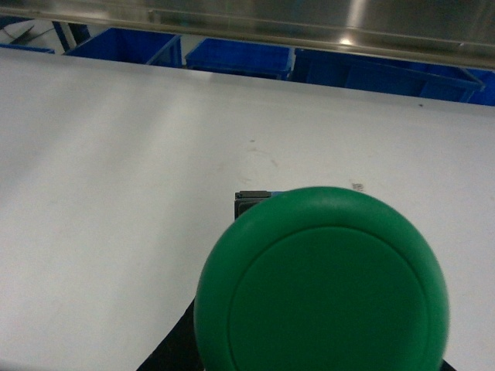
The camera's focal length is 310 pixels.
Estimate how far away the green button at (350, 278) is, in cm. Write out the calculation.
Real span ≈ 5.5 cm
Opposite edges: (199, 278), (444, 278)
Apparent span = 444 - 199 = 245 px
Distance from the camera = focal length * real span / apparent span = 310 * 5.5 / 245 = 7.0 cm
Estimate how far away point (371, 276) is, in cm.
6.5
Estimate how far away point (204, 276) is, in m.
0.07
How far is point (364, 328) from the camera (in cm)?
6.5
